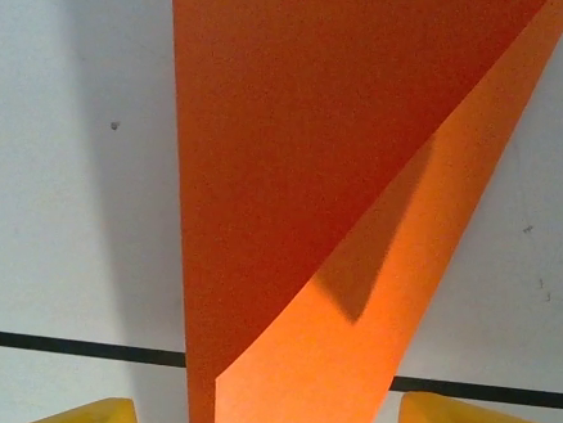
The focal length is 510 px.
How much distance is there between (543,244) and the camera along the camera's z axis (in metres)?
0.12

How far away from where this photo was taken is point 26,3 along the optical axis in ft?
0.40

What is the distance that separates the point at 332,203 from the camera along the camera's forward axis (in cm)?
12.0

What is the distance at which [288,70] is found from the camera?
4.70 inches

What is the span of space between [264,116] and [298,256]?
0.111ft

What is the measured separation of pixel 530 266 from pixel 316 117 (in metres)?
0.06

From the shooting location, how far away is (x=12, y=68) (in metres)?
0.12

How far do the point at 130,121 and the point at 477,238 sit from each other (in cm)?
8.7

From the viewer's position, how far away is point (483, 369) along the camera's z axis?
12.4 centimetres

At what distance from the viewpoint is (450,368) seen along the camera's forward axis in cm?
12.4

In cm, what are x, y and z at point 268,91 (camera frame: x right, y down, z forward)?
(-0.3, -2.8, 12.0)

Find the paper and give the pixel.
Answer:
(332, 243)

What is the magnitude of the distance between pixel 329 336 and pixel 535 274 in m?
0.05

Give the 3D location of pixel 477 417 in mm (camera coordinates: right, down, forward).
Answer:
(30, 32, 78)

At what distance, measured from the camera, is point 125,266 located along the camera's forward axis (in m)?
0.12
